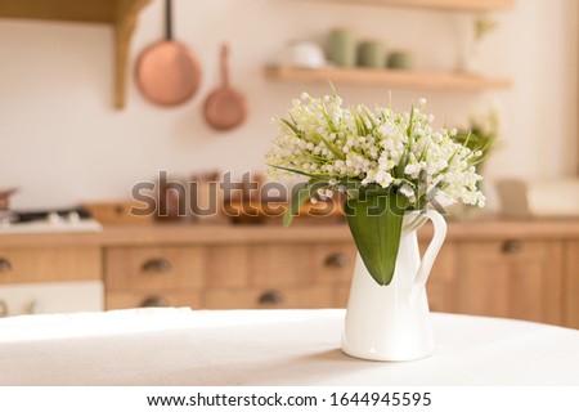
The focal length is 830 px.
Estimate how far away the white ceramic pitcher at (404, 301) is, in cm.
126.3
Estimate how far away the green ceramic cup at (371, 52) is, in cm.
334.2
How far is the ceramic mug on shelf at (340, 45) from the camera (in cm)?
330.1
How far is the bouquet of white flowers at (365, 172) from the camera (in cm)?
124.0
